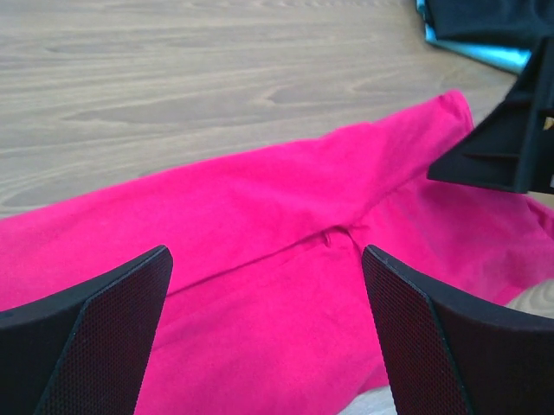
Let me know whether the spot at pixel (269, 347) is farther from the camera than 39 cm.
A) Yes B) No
B
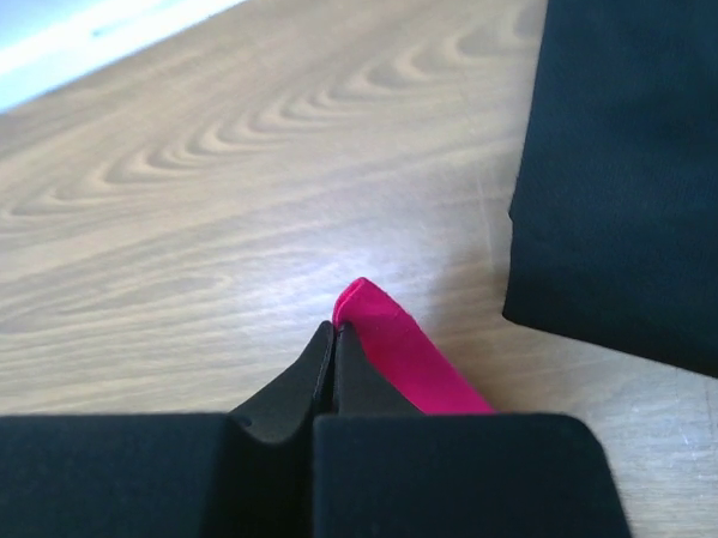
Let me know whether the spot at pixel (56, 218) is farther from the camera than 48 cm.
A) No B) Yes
A
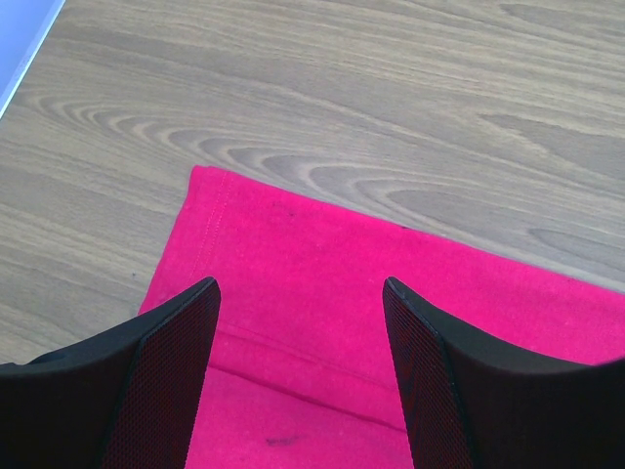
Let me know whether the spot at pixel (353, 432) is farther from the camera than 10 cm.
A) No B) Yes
B
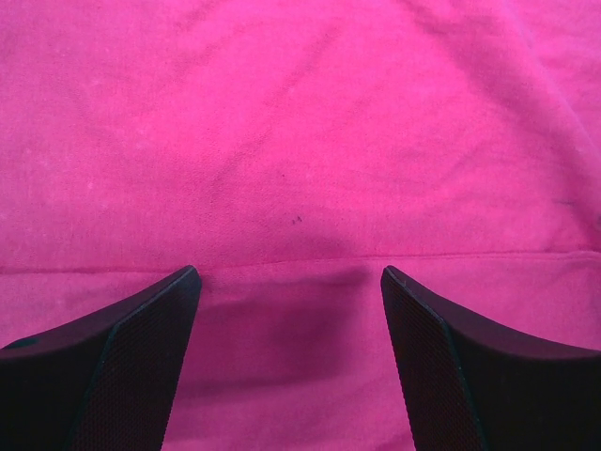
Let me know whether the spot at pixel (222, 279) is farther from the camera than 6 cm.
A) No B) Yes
B
